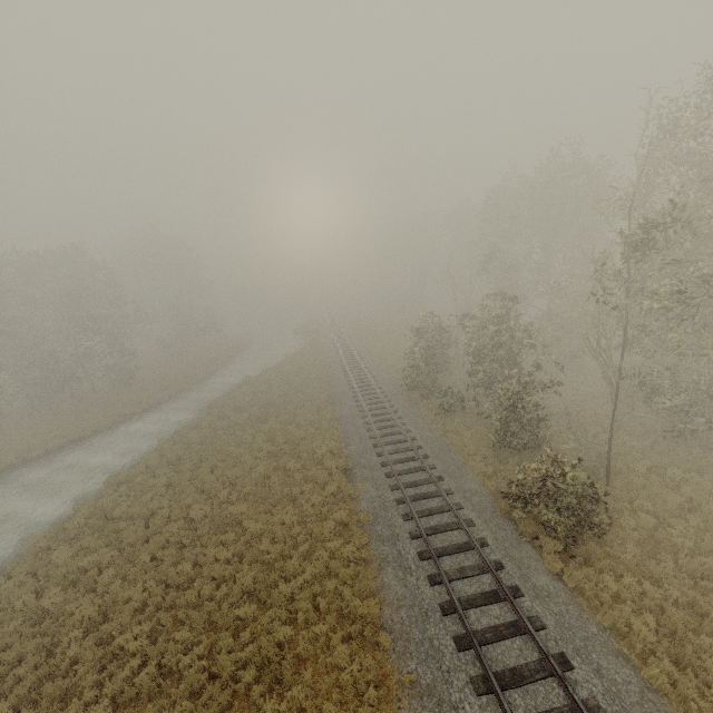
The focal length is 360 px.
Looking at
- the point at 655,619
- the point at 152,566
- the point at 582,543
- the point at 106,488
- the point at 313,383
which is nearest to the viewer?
the point at 655,619

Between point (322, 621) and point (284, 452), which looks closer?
point (322, 621)

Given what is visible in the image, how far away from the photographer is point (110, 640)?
11258 mm

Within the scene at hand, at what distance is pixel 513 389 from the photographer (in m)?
16.5

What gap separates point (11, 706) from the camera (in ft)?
31.3

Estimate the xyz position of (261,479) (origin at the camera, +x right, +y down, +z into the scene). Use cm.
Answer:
(-496, 640, 1855)

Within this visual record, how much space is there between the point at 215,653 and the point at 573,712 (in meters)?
9.29

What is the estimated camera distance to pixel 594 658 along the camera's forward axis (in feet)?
29.0

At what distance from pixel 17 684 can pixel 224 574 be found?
19.3 feet

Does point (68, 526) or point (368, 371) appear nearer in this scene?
point (68, 526)

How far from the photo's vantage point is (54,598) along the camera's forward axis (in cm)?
1243

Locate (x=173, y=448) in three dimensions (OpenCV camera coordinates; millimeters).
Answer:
(-11526, 5781, 22422)

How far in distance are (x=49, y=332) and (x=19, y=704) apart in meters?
34.6

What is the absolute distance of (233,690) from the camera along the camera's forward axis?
361 inches

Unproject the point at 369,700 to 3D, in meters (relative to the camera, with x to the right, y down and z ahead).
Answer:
(0.32, 8.47, 8.79)

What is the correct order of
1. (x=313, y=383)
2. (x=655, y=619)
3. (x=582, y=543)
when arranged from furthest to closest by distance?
(x=313, y=383), (x=582, y=543), (x=655, y=619)

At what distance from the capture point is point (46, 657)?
11.0m

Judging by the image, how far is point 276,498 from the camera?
56.1 ft

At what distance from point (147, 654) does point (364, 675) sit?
641 cm

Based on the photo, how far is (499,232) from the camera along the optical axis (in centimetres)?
3117

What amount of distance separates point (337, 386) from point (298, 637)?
21034mm

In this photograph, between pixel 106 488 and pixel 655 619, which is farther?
pixel 106 488
